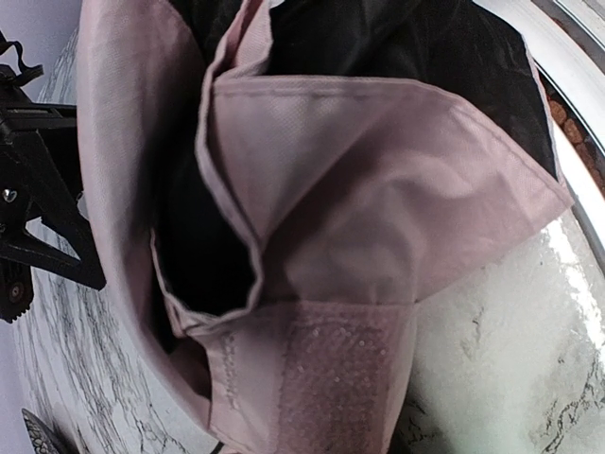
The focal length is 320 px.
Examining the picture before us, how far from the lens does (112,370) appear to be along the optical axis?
173 mm

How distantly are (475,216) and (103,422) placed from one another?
0.274 meters

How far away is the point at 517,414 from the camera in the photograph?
7.1 cm

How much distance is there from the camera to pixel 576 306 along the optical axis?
0.220 feet

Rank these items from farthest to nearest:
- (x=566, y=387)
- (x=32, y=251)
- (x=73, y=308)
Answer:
(x=73, y=308) → (x=32, y=251) → (x=566, y=387)

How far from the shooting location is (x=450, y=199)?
0.235 ft

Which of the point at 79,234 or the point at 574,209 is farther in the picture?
the point at 79,234

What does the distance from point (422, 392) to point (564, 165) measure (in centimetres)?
8.2

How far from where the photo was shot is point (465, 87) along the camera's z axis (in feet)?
0.258

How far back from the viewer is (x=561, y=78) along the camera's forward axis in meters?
0.073

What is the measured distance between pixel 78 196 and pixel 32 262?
0.189 ft

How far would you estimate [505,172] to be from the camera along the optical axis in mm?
66

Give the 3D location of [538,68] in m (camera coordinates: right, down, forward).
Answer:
(0.076, -0.055, 0.078)

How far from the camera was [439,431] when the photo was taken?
0.082 m

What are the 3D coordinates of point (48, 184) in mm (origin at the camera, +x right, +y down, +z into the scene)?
(-110, -20, 103)

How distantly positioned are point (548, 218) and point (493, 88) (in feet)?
0.136

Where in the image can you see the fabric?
(378, 189)

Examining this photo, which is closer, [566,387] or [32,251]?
[566,387]
